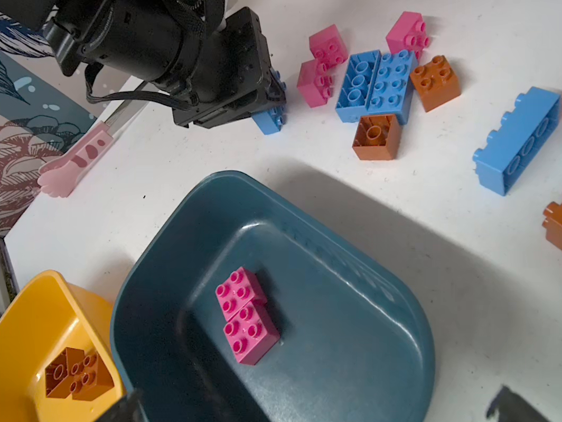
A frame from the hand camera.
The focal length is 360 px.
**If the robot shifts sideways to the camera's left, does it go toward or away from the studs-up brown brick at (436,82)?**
Away from

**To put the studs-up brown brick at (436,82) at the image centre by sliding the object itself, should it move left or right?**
Left

